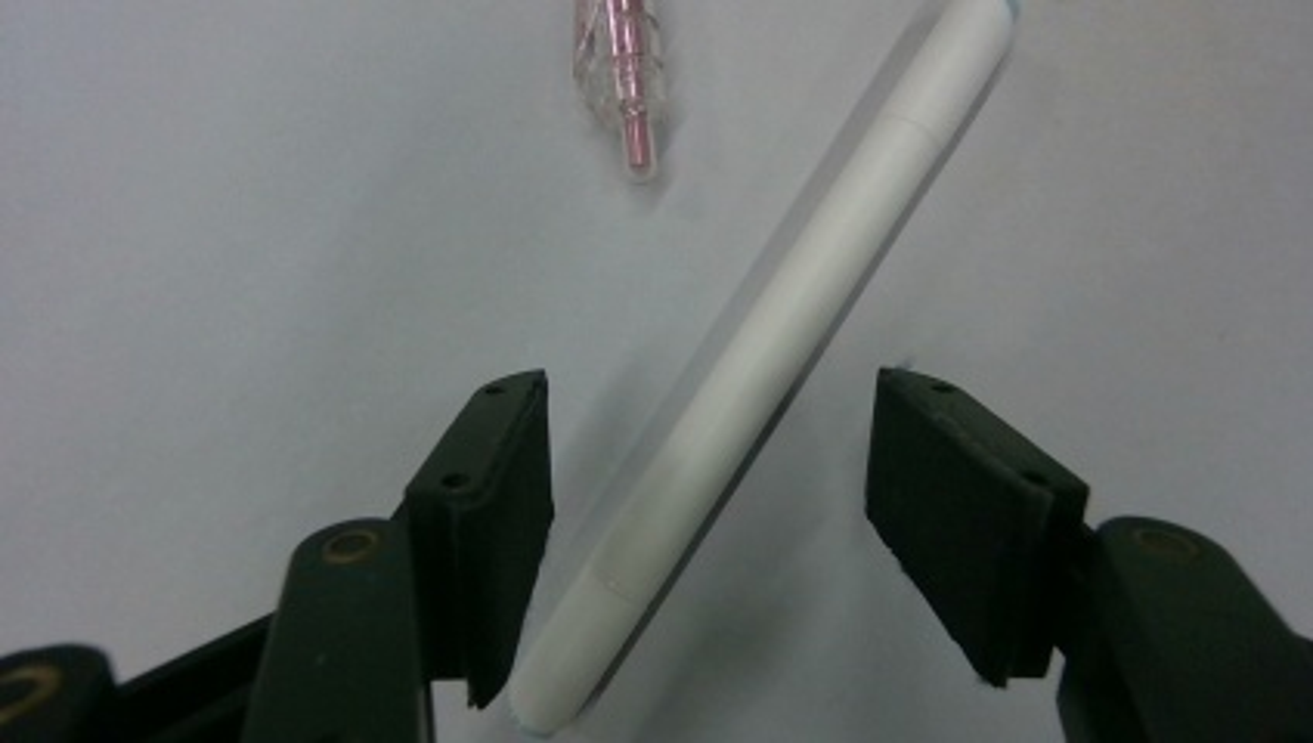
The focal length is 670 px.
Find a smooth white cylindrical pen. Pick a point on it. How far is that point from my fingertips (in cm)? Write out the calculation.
Where the fingertips would meet: at (713, 416), depth ≈ 11.4 cm
Smooth white cylindrical pen: at (682, 484), depth ≈ 11.2 cm
Forward = object depth - fingertip depth = 11.2 - 11.4 = -0.2 cm
Right of the fingertips ≈ -0.5 cm
Down from the fingertips ≈ 1.1 cm
Straight-line distance = √(forward² + right² + down²) = √((-0.2)² + (-0.5)² + 1.1²) = 1.2 cm
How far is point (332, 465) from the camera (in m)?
0.127
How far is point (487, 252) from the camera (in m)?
0.128
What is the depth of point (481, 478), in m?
0.069
